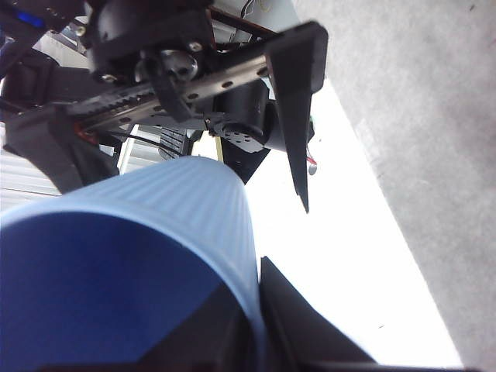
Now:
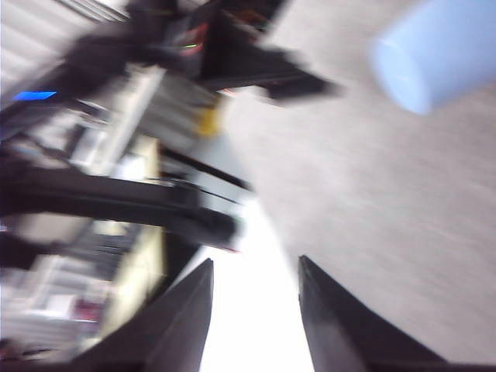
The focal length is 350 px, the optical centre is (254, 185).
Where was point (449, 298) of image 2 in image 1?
out of view
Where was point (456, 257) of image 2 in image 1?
out of view
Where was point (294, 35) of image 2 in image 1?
out of view
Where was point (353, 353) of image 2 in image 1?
on the gripper
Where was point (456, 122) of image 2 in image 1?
out of view
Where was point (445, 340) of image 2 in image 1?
out of view
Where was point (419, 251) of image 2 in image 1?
out of view
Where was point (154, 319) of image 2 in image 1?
on the gripper
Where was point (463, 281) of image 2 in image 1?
out of view
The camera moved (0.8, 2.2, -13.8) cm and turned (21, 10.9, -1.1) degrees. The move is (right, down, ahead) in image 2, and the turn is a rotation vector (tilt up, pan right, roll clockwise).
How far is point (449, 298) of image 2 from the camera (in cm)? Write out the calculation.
Match in image 1: out of view, so can't triangulate
Estimated depth: about 29.8 cm
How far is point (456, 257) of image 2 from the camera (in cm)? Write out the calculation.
Match in image 1: out of view, so can't triangulate
Estimated depth: about 30.5 cm
